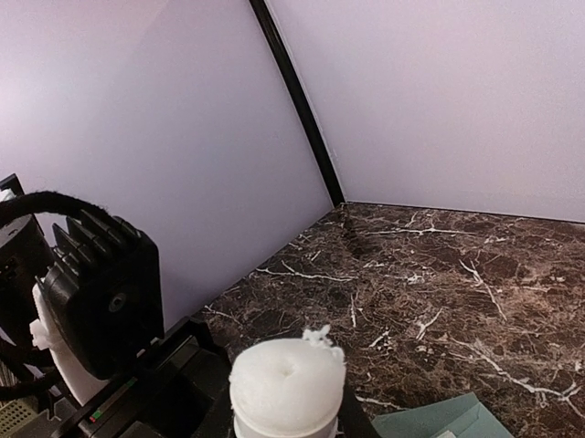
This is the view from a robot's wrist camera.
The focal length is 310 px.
I need to know: is the spot at <514, 366> nearer the camera than the spot at <86, 72> is? True or false? Answer: True.
the camera and the spot at <454, 203> more than 40 cm apart? True or false? Answer: True.
What's the length of the vector from the spot at <80, 103> to the spot at <126, 166> in cm? Leave out the unit. Answer: 18.2
If you measured straight from the spot at <498, 265> to the spot at <86, 72> with a ruler, what would you get in cm? Leave out the unit. Answer: 90.9
What distance separates the spot at <126, 166> from the camera in cm? Leave out the unit. Answer: 63.2
Pick the farther one: the spot at <498, 265> or the spot at <80, 103>. Answer: spot at <80, 103>
